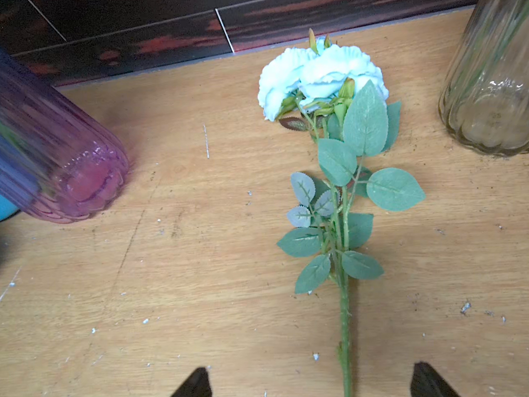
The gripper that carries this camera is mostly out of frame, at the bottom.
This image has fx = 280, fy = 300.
The blue flower at (322,76): left or right of the hand?
=> Right
how far ahead of the gripper tips is the blue flower at (322,76) along its axis
=> About 0.191 m
In the wrist cam view, is the blue flower at (322,76) up or down from where the gripper points, and by how much?
=> Up 0.084 m
